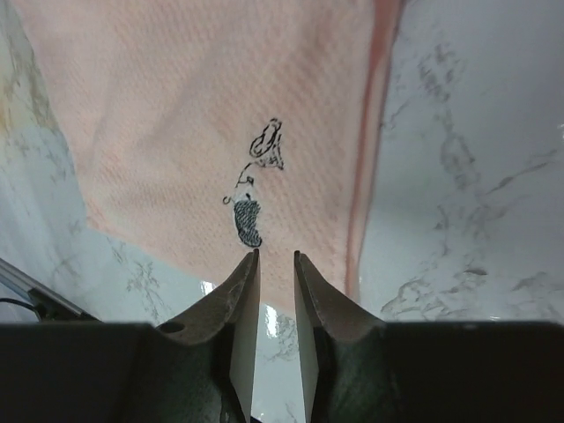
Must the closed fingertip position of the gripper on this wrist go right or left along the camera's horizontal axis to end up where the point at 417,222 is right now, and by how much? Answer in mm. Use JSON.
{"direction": "right", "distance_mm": 63}

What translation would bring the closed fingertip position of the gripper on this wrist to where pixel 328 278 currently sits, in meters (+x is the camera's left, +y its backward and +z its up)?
(-0.029, -0.049, -0.017)

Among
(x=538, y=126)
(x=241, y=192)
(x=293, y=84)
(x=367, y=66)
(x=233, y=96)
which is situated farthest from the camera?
(x=241, y=192)

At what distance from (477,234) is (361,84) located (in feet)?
0.257

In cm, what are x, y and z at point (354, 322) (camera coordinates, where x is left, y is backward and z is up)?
(-1.6, -7.6, -2.4)

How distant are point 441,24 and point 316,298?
102mm

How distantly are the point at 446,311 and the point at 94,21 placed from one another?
25.9cm

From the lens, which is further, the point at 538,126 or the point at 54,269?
the point at 54,269

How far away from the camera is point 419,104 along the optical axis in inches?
5.20

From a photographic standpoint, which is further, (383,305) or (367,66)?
(383,305)

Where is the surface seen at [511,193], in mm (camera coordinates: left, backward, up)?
(-87, -128, 7)

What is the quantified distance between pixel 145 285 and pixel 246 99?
23.3cm

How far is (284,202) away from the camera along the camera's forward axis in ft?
0.629

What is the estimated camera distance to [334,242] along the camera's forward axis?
0.184 meters

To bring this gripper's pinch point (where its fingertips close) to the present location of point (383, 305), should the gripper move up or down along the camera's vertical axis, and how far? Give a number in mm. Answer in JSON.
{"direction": "down", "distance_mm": 29}

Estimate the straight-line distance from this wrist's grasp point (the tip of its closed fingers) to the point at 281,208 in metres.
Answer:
0.051

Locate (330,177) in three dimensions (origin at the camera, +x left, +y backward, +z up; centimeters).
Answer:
(-2.5, -16.8, 1.7)

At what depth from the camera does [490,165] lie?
128 millimetres

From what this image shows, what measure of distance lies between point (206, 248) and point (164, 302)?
0.112 meters

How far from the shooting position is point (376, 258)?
0.174 metres

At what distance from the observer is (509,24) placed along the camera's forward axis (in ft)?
0.354

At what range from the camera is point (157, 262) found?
29.8cm

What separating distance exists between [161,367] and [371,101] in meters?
0.132

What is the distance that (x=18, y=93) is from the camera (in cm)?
30.2

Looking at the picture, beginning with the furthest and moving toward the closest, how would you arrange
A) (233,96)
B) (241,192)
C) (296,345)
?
(296,345) > (241,192) > (233,96)

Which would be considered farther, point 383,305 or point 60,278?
point 60,278

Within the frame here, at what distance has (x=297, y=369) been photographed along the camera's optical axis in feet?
0.837
